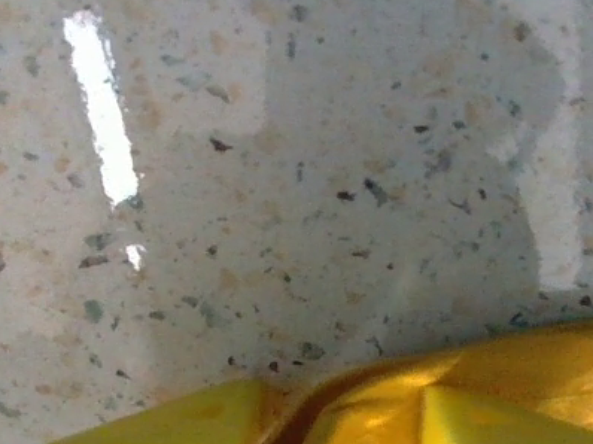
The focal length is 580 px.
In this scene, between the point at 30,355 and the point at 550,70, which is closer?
the point at 550,70

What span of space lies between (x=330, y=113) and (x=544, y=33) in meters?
0.029

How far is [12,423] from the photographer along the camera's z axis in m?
0.099

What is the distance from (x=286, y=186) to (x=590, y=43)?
0.044 meters

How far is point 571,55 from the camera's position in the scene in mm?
71

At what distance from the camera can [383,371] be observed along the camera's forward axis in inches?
3.45

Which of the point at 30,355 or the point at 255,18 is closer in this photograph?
the point at 255,18

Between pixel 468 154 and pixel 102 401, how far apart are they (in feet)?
0.226

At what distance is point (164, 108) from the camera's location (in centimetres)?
7.7

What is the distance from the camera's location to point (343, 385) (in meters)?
0.090

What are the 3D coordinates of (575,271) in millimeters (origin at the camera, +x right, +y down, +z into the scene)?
(41, 7, 82)

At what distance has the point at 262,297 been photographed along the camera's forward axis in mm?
87

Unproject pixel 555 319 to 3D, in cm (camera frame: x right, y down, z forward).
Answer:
(3.9, 1.5, 8.5)

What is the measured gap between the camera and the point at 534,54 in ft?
0.233

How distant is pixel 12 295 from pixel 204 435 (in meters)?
0.038

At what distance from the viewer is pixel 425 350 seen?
0.088m

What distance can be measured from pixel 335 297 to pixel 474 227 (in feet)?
0.074

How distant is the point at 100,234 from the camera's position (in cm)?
8.5

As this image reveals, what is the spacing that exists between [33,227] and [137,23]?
33 mm

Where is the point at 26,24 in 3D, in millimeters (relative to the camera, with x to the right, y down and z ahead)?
(-34, -25, 75)
